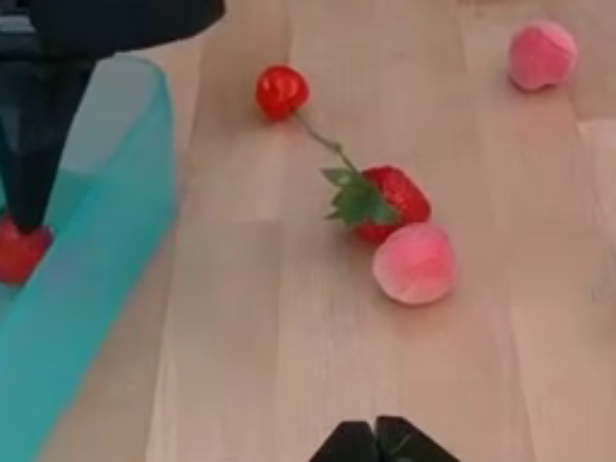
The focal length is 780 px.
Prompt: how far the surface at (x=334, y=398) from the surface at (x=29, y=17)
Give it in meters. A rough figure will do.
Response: about 0.17 m

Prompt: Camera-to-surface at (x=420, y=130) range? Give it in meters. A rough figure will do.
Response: about 0.39 m

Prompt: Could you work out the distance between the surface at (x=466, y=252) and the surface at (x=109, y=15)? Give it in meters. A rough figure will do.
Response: about 0.18 m

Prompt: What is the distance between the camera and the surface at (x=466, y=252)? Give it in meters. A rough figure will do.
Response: about 0.34 m

